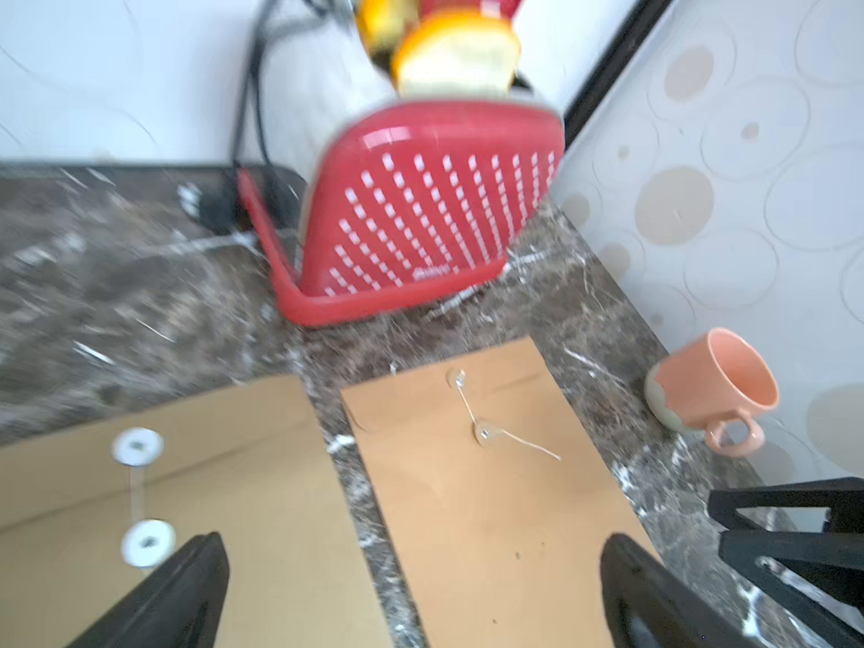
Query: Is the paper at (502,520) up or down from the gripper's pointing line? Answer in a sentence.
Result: Move down.
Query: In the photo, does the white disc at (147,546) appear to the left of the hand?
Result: yes
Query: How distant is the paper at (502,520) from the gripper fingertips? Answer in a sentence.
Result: It measures 26.1cm.
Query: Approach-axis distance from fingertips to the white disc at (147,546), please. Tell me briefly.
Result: Around 9.6cm forward.
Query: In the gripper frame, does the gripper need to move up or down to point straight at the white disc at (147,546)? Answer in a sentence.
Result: Go down.
